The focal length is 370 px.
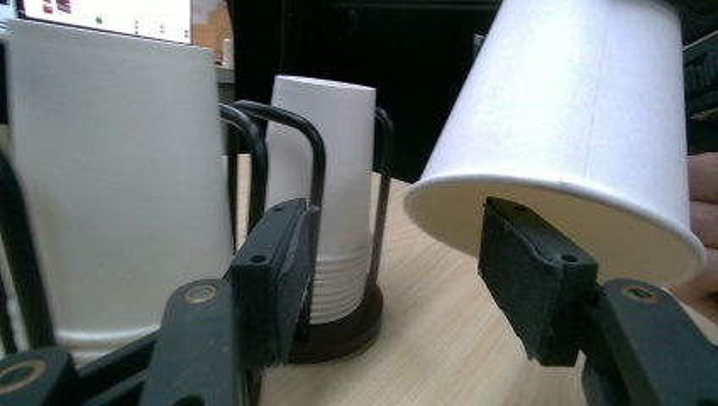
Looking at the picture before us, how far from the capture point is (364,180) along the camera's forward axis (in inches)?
8.18

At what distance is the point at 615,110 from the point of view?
0.10 meters

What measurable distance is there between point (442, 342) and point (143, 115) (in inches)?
8.06

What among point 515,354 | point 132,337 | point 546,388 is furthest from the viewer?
point 515,354

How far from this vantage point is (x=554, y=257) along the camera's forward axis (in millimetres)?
72

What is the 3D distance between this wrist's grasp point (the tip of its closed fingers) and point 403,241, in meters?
0.26

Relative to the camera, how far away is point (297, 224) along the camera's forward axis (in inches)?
3.57

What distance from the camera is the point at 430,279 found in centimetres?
30.3

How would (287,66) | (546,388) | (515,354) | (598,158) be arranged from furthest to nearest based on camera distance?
1. (287,66)
2. (515,354)
3. (546,388)
4. (598,158)

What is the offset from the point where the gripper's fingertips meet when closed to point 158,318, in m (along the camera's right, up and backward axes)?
(-0.076, -0.031, -0.008)

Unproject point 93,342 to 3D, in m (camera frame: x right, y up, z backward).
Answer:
(-0.083, -0.044, -0.114)

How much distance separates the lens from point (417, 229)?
1.315 ft

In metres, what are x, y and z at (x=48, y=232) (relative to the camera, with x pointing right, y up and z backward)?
(-0.090, -0.008, -0.105)

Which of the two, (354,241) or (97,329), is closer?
(97,329)

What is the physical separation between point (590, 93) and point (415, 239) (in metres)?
0.28

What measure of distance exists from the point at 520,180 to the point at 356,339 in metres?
0.15

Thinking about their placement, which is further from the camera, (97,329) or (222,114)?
(222,114)

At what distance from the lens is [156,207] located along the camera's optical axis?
4.46 inches

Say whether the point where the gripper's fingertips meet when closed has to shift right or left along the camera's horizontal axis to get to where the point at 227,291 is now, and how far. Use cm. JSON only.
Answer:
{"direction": "left", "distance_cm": 3.4}

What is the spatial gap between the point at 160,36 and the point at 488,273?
6.264 feet

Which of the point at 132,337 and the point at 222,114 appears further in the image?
the point at 222,114

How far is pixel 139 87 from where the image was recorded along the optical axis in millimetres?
102

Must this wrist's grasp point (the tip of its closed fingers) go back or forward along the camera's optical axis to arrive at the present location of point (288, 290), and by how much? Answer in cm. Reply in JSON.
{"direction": "back", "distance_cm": 3.4}

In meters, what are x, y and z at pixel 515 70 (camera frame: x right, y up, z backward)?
(0.051, 0.043, -0.118)

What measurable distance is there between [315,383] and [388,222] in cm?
24.0

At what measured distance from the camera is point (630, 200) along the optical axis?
3.66 inches
